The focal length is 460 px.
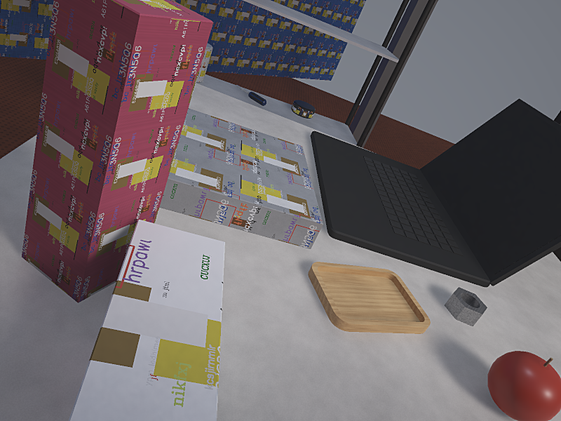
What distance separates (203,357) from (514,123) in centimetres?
75.7

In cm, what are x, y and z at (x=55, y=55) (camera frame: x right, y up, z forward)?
(-14.0, 9.7, 28.7)

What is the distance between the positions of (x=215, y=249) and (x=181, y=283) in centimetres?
5.3

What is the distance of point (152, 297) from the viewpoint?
0.290 m

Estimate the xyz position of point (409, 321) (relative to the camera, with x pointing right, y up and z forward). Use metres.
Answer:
(0.137, -0.118, 0.490)

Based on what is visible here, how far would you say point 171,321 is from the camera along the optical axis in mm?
279

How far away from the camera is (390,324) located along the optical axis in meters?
0.460

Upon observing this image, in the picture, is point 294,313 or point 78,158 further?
point 294,313

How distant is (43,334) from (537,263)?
0.749 metres

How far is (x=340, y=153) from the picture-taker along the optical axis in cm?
83.0

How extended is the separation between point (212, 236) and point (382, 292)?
0.200 meters

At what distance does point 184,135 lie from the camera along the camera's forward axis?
1.909 feet

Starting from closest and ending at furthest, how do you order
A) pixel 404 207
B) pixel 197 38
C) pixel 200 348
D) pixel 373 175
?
pixel 200 348
pixel 197 38
pixel 404 207
pixel 373 175

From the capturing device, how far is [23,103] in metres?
2.283

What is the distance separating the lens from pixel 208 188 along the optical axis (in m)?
0.494

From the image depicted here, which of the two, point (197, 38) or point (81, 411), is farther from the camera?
point (197, 38)

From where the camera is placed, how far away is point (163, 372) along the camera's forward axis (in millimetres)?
247

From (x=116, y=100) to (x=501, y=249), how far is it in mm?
565

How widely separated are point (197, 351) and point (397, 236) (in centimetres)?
42.3

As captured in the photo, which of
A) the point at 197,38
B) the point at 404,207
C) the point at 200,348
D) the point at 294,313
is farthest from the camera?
the point at 404,207

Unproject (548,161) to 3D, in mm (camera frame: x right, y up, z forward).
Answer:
(406, 75, 698)

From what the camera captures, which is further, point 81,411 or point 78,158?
point 78,158

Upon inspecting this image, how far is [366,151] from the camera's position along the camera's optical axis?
2.930ft
